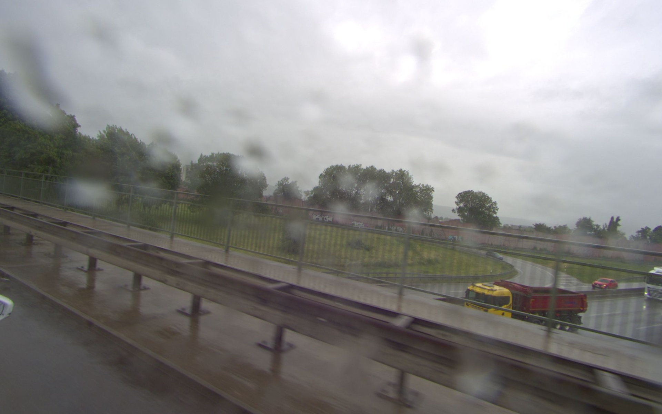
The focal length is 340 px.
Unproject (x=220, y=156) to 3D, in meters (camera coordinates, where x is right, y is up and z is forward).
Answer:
(-23.79, 12.20, 72.53)

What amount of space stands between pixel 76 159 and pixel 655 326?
40.9 metres

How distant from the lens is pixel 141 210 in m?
10.8

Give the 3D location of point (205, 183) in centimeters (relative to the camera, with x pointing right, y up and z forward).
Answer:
(-2590, 646, 6956)

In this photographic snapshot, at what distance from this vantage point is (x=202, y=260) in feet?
23.5

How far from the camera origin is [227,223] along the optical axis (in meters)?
8.85

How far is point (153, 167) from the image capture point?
201ft

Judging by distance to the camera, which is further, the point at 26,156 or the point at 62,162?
the point at 62,162

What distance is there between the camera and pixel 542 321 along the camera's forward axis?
83.2 feet

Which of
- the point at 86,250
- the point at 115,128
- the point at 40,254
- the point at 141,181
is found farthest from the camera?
the point at 141,181

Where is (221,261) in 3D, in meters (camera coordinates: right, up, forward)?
(-2.42, -0.94, 7.40)

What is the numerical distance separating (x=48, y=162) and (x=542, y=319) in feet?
142

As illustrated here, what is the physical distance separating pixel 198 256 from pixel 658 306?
7.94 m

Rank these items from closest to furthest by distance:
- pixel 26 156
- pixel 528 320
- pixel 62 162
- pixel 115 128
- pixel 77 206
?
pixel 77 206
pixel 528 320
pixel 26 156
pixel 62 162
pixel 115 128

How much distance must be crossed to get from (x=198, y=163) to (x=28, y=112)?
38.1 m

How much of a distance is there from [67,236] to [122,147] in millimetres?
64952

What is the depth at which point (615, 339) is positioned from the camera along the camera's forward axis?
2634cm

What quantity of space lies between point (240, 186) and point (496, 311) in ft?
183

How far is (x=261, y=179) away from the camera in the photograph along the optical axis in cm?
7215

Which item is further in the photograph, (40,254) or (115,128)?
(115,128)

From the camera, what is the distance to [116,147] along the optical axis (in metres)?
59.7

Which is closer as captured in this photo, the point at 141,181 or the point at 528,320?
the point at 528,320

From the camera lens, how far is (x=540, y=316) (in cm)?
2788
